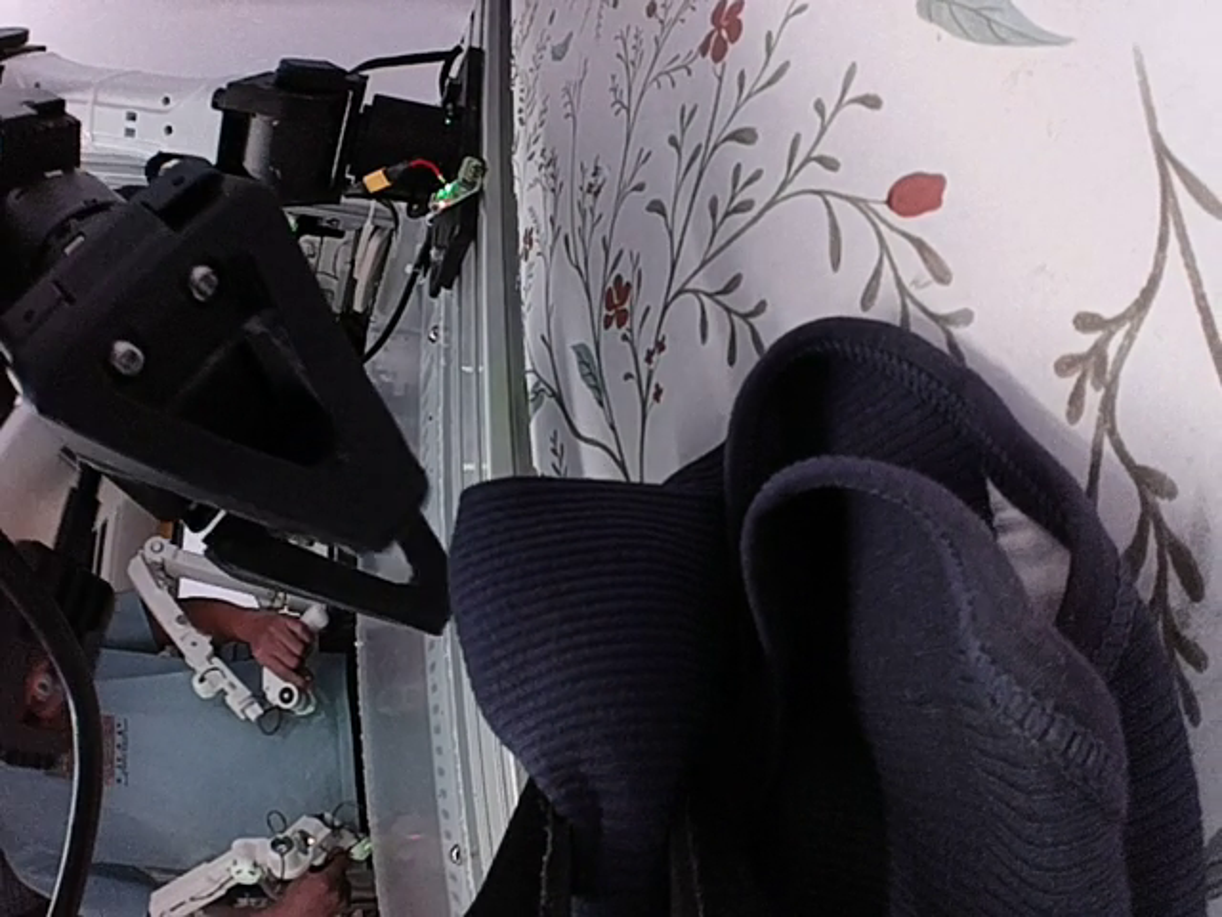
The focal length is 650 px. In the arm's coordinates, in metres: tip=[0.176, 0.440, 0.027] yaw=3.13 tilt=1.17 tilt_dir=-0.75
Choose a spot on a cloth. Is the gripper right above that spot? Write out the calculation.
Cloth: at (774, 677)
Going straight down, the gripper lands at: (751, 760)
Error right in the picture ≈ 0.023 m
Error up in the picture ≈ 0.018 m
Picture right, in the arm's axes = (cos(yaw), sin(yaw)) = (cos(3.13), sin(3.13)) = (-1.000, 0.012)
Picture up, in the arm's axes = (-sin(yaw), cos(yaw)) = (-0.012, -1.000)
Move = error right · picture right + error up · picture up = 0.023 · (-1.000, 0.012) + 0.018 · (-0.012, -1.000) = (-0.023, -0.018) m
New position = tip + move = (0.176, 0.440) + (-0.023, -0.018) = (0.153, 0.422) m
Distance to move = √((-0.023)² + (-0.018)²) = 0.029 m
Lined up (within 0.02 m)? 0.029 ≥ 0.02, so no
